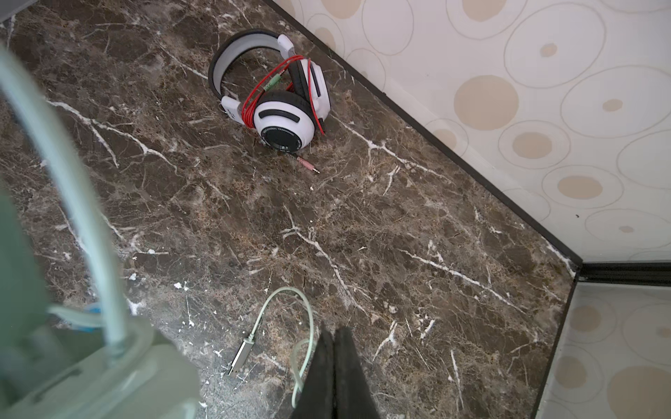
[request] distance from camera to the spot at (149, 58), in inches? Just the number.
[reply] 16.7
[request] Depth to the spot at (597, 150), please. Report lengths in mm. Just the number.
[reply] 364
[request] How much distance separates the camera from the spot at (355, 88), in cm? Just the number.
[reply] 49.2
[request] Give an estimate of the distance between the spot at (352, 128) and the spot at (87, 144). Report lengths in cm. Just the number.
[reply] 44.1
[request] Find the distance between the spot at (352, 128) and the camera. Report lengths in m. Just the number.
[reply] 0.470
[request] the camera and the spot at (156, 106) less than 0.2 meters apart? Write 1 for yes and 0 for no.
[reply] 0
